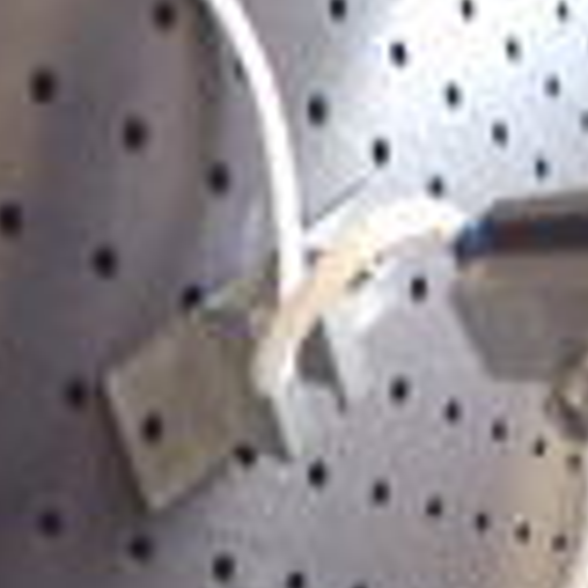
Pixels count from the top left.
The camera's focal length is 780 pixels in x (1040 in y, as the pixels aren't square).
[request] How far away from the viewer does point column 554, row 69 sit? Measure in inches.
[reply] 10.9
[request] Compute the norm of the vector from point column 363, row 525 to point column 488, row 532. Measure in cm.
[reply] 5.9
